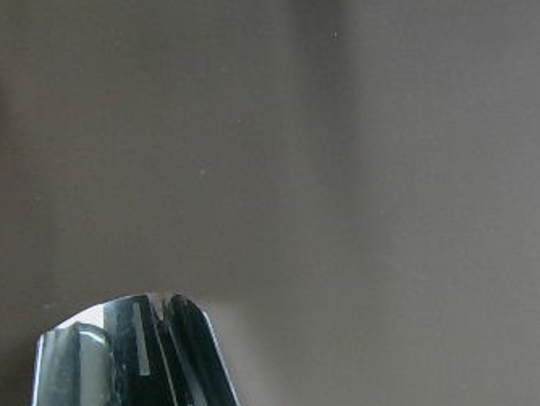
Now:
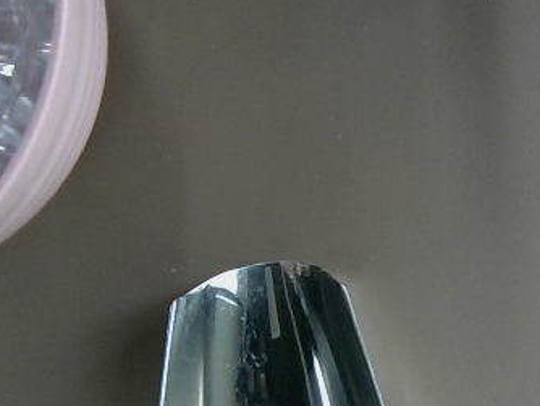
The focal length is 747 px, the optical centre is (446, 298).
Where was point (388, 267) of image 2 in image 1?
[255, 294]
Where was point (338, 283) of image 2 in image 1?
[202, 314]
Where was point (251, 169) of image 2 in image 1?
[117, 206]
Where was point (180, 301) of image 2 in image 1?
[48, 335]
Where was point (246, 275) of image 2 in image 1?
[115, 309]
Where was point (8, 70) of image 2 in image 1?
out of view
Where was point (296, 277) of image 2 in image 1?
[164, 309]
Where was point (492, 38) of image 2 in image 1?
[342, 74]
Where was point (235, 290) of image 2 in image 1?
[102, 324]
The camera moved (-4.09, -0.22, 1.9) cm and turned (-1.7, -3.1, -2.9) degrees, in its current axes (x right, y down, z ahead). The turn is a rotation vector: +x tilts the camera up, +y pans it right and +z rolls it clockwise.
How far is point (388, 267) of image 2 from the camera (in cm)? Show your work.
In image 1: (255, 294)
Lens distortion: small
Corrected for the turn = (255, 294) rotated by (1.7, 3.1, 2.9) degrees = (298, 263)
Disparity in x = 298 - 388 = -90 px
Pixels from centre = 298 - 446 = -148 px
Depth = (focal length × move right - pixels from centre × move ahead) / disparity = (747 × (-4.09) - (-148) × 1.9) / (-90) = (-3055.23 - (-281.2)) / (-90) = -2774.03 / (-90) = 30.8 cm
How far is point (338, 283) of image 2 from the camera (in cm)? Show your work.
In image 1: (202, 314)
Lens distortion: small
Corrected for the turn = (202, 314) rotated by (1.7, 3.1, 2.9) degrees = (246, 281)
Disparity in x = 246 - 338 = -92 px
Pixels from centre = 246 - 446 = -200 px
Depth = (focal length × move right - pixels from centre × move ahead) / disparity = (747 × (-4.09) - (-200) × 1.9) / (-92) = (-3055.23 - (-380)) / (-92) = -2675.23 / (-92) = 29.1 cm
